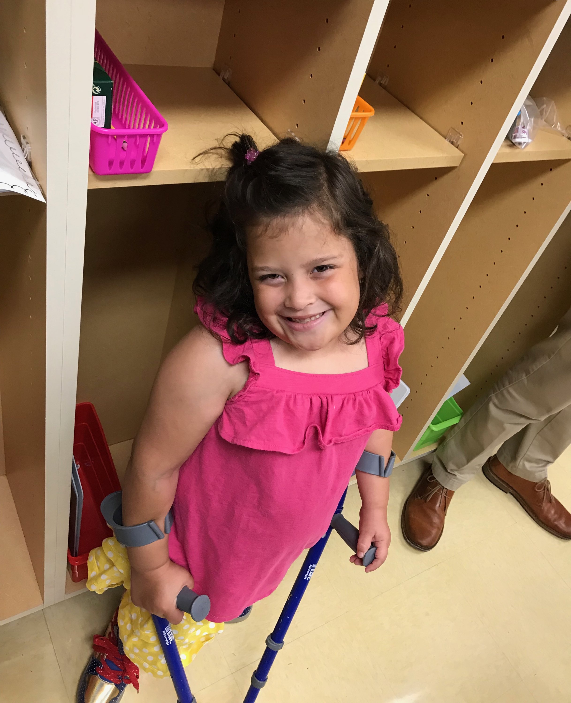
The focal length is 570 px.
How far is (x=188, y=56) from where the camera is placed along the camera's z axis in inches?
39.9

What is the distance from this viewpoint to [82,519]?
1330 millimetres

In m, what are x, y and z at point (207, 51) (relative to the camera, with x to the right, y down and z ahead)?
(-0.14, -0.54, 1.03)

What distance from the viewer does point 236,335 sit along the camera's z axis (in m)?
0.83

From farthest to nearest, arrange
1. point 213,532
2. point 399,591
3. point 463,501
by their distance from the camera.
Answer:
point 463,501, point 399,591, point 213,532

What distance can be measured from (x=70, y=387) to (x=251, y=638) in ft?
3.04

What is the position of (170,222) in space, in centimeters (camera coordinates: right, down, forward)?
(-26, -29, 129)

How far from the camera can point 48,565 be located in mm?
1229

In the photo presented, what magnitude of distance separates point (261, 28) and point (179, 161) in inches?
12.0

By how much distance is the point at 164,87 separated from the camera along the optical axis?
3.07ft

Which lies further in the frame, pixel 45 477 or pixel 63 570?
pixel 63 570

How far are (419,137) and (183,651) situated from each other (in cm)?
112

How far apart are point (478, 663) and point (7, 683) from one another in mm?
1198

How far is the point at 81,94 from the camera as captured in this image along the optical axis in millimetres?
598

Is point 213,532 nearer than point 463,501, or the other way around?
point 213,532

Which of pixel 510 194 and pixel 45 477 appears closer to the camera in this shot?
pixel 45 477

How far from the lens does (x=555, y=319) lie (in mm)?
1769

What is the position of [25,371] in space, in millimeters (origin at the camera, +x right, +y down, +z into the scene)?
(-456, 35, 1003)

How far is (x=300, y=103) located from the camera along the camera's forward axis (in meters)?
0.85

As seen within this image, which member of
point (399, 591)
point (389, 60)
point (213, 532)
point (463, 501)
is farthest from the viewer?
point (463, 501)

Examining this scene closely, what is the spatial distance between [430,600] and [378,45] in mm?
1470

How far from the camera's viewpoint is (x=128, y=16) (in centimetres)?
94

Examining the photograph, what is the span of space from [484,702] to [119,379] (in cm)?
130
